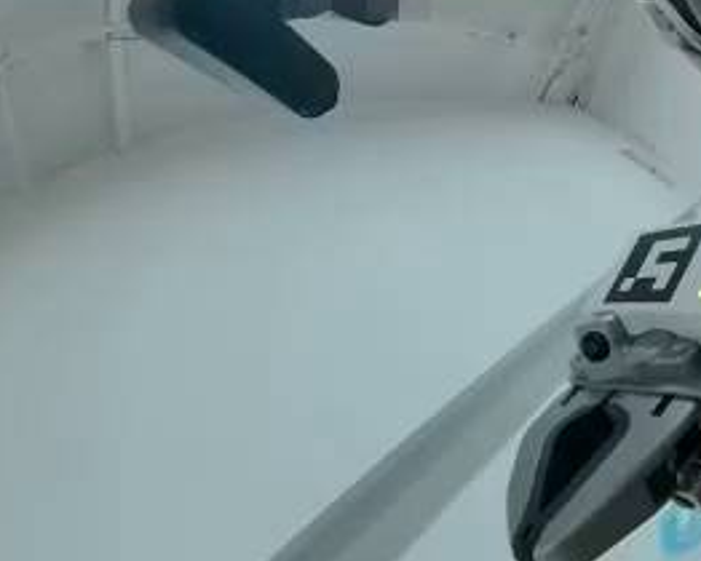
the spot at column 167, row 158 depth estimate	143.2 cm.
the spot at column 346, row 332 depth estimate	91.9 cm.
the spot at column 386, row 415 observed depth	76.7 cm.
